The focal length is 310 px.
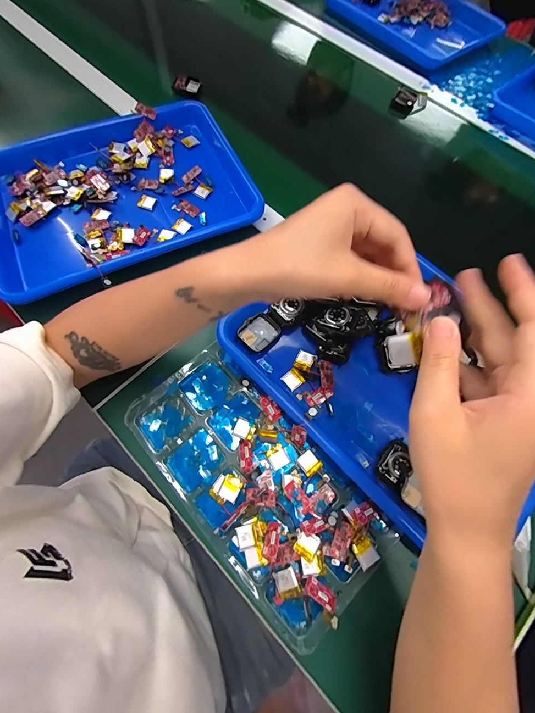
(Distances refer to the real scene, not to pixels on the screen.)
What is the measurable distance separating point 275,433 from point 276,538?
9.0 centimetres

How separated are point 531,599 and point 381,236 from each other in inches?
13.47

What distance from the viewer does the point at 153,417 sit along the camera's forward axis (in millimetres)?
327

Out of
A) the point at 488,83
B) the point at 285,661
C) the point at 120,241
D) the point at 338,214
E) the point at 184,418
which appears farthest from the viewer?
the point at 488,83

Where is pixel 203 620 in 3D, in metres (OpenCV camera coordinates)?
(-0.079, 0.321, 0.393)

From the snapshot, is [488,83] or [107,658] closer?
[107,658]

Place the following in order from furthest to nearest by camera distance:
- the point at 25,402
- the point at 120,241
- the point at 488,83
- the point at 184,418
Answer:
1. the point at 488,83
2. the point at 120,241
3. the point at 184,418
4. the point at 25,402

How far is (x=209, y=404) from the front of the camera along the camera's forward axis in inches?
12.98

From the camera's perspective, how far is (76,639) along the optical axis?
0.192 metres

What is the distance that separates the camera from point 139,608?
0.236 m

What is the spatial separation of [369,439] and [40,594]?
270 mm

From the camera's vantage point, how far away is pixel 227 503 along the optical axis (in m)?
0.300

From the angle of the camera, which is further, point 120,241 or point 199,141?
point 199,141

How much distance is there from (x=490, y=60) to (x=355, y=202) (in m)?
0.747

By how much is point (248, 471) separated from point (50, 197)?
0.428 metres

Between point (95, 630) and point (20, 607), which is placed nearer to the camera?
point (20, 607)

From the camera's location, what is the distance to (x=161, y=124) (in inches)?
17.09

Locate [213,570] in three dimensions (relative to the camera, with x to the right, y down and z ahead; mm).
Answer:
(-73, 287, 431)

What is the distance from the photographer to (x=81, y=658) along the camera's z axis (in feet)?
0.617

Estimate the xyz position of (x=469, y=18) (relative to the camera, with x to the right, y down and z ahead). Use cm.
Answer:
(42.4, -71.3, 61.7)

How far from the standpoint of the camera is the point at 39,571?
0.625 feet

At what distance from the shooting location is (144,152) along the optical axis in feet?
1.401

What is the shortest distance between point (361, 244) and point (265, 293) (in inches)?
3.08
